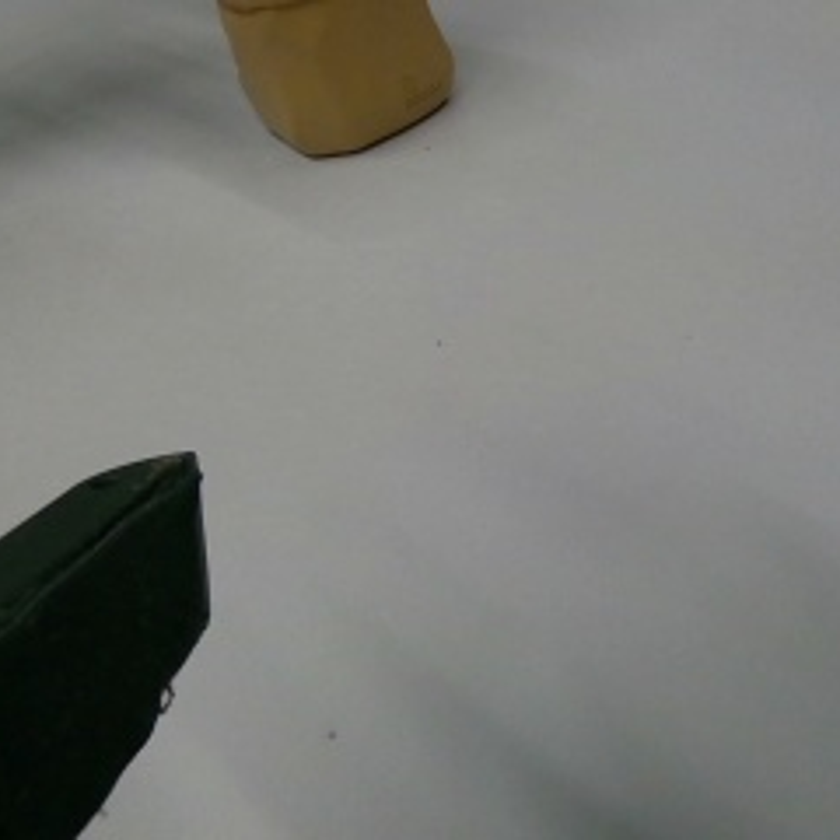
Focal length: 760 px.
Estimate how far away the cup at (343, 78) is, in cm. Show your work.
True size ≈ 8.3 cm
Endpoints: (239, 78), (453, 78)
Size in pixels = 453 - 239 = 214 px
Depth = focal length × true size / size in pixels = 760 × 8.3 / 214 = 29.5 cm
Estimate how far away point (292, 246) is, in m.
0.26
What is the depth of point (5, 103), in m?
0.39
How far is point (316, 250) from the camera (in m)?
0.26
